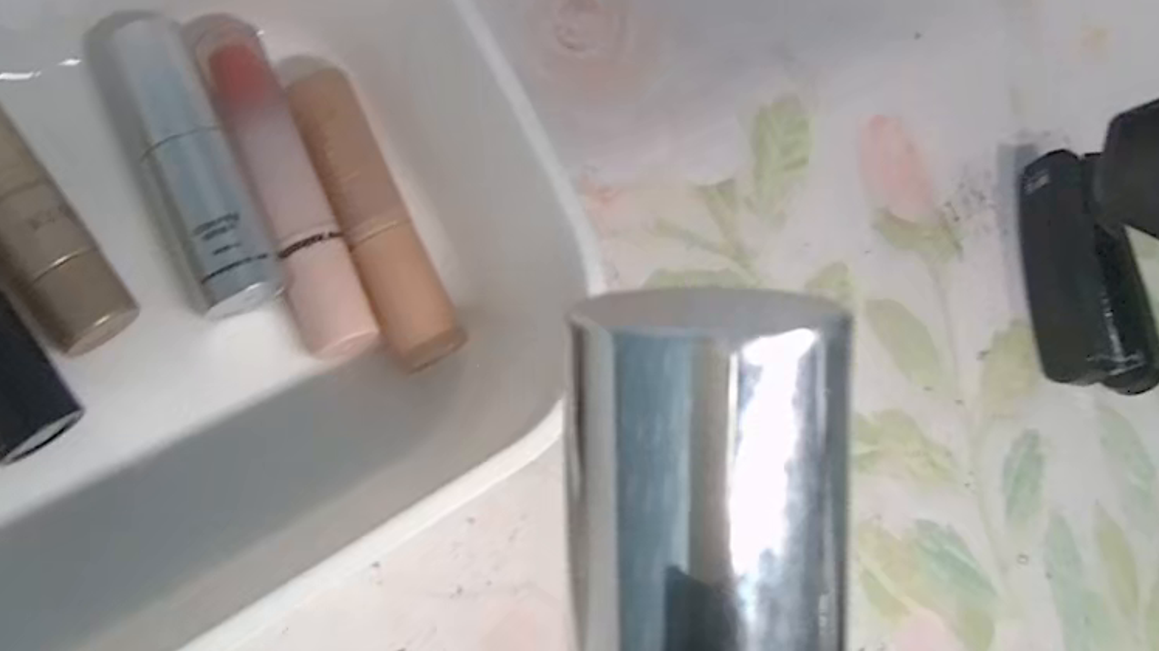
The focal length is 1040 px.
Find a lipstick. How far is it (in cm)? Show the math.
Pixel: (254, 109)
Edge pixels: (221, 16), (348, 354)
Apparent size = √((348 - 221)² + (354 - 16)²) = 361 px
True size ≈ 10.1 cm
Distance from the camera = focal length · true size / apparent size = 1040 · 10.1 / 361 = 29.1 cm
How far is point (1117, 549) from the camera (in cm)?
44.7
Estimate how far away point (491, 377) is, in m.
0.308
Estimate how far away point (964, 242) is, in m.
0.463
